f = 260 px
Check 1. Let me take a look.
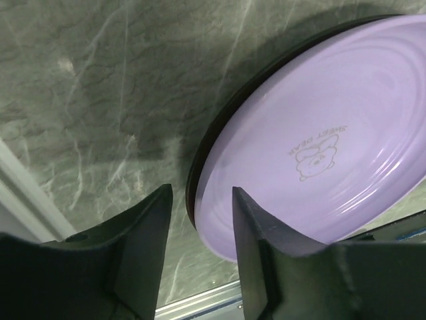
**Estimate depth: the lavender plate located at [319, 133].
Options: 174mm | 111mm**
174mm

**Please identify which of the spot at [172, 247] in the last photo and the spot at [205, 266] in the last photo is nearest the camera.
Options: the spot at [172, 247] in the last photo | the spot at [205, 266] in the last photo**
the spot at [172, 247] in the last photo

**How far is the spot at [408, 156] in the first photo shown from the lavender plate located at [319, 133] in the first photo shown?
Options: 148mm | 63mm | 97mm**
97mm

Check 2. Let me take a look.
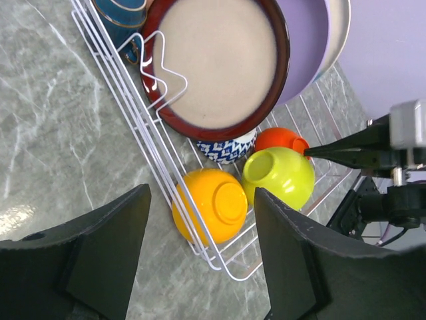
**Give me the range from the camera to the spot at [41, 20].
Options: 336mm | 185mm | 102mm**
336mm

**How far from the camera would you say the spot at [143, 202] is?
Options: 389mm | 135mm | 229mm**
135mm

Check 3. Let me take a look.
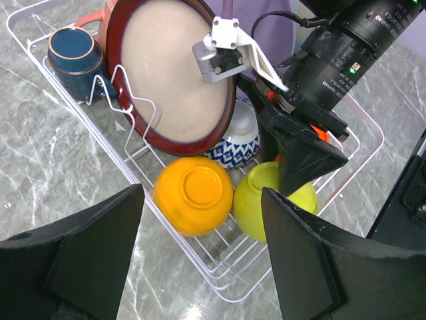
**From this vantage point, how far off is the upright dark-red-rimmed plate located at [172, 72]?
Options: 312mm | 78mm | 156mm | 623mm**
312mm

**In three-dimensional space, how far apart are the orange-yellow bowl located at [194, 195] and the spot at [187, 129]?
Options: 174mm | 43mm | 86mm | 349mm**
86mm

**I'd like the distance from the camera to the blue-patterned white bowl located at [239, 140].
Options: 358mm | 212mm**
358mm

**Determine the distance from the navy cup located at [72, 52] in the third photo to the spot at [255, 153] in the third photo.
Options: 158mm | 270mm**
270mm

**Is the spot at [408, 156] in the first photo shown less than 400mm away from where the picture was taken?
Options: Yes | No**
Yes

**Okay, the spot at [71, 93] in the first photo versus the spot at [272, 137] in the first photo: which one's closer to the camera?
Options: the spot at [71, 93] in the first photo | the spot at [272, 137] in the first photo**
the spot at [71, 93] in the first photo

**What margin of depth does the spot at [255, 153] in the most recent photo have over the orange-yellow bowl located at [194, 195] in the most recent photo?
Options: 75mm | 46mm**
75mm

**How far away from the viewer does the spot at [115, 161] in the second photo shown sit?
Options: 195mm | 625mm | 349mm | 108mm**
349mm

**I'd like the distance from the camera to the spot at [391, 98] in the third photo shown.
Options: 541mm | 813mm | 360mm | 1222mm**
541mm

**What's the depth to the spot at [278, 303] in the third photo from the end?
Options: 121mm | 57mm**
57mm

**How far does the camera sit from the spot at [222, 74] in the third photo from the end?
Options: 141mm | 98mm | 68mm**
141mm

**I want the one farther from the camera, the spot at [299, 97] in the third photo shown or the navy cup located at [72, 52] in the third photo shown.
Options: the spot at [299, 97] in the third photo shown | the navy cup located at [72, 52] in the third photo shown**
the navy cup located at [72, 52] in the third photo shown

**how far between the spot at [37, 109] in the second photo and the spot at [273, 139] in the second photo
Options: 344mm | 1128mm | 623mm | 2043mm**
344mm

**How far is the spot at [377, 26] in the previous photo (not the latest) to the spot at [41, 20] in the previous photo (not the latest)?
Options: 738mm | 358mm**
738mm

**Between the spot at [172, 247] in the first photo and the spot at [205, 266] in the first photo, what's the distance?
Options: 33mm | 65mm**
65mm

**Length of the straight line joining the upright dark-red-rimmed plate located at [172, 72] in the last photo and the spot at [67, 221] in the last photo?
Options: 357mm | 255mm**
255mm

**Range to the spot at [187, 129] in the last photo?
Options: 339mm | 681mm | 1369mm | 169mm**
339mm

